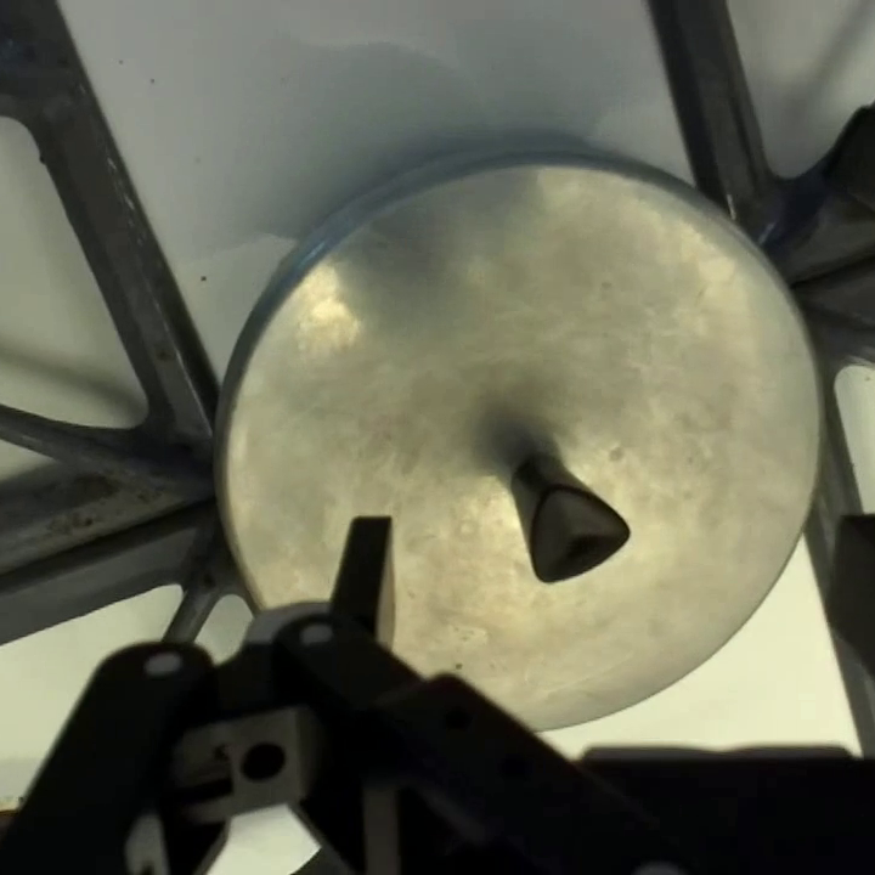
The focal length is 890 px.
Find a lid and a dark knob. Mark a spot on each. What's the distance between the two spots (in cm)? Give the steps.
Lid: pixel (519, 380), depth ≈ 20.9 cm
Dark knob: pixel (577, 530), depth ≈ 18.5 cm
Gap in the image plane ≈ 3.4 cm
Depth gap = 20.9 - 18.5 = 2.4 cm
Total distance = sqrt(gap in the image plane^2 + depth gap^2) = sqrt(3.4^2 + 2.4^2) = 4.2 cm
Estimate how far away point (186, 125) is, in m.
0.227
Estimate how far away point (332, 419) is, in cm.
20.7
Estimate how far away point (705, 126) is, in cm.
23.2
